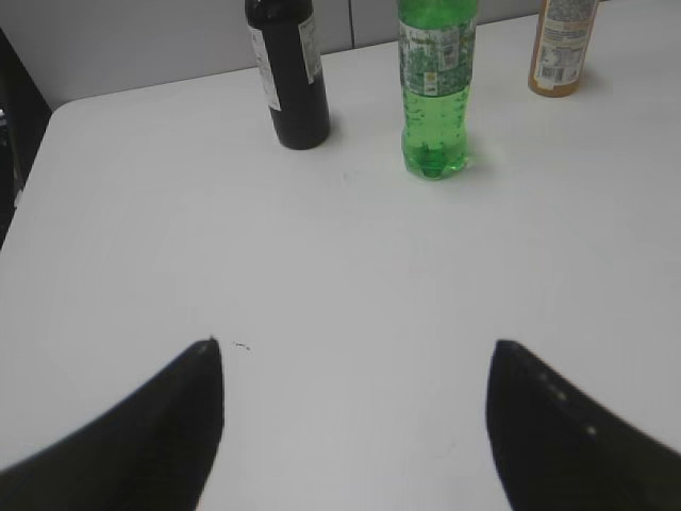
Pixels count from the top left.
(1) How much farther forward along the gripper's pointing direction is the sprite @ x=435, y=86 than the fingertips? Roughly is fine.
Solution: 13 in
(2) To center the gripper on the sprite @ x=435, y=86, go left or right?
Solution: Right
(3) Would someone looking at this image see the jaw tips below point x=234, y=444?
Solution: No
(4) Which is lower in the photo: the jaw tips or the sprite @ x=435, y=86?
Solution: The jaw tips
